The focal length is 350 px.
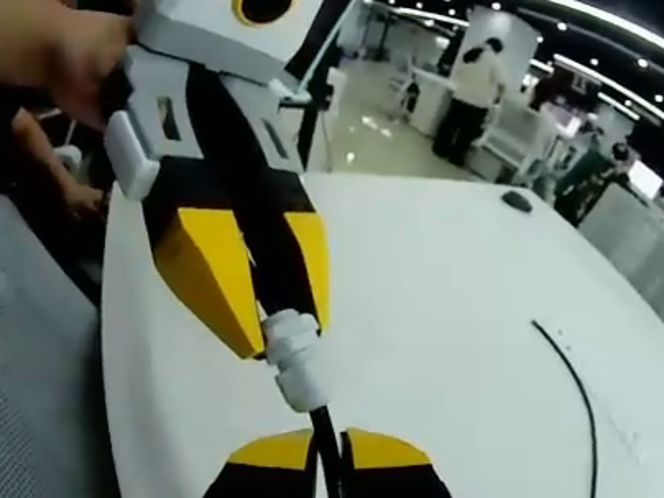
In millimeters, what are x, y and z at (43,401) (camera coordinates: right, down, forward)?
(-224, 117, 181)

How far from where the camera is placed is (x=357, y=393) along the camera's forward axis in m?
0.313

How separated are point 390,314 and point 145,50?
0.372m

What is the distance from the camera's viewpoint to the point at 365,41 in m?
5.270

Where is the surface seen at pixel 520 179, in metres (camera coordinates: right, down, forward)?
(1.627, -0.606, 2.658)

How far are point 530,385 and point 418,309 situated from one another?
18.5 cm

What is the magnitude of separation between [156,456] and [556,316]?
23.96 inches

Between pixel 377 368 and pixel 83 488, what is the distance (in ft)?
0.990

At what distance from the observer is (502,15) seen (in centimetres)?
427.0

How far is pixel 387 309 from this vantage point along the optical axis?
417 mm

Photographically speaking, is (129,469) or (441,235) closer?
(129,469)

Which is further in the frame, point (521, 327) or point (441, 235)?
point (441, 235)

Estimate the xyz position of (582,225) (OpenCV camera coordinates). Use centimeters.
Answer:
(83.1, -8.5, 93.4)

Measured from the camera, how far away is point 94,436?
20.9 cm

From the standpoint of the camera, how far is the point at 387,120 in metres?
4.269

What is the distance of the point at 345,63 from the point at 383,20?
1138 mm

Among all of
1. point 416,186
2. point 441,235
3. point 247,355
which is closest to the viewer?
point 247,355

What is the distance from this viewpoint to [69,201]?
2.192ft

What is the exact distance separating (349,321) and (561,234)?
785mm

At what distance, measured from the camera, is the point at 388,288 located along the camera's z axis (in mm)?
451

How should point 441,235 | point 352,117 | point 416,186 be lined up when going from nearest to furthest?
point 441,235 < point 416,186 < point 352,117

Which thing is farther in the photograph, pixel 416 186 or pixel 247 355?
pixel 416 186

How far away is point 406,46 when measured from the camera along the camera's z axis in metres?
5.106
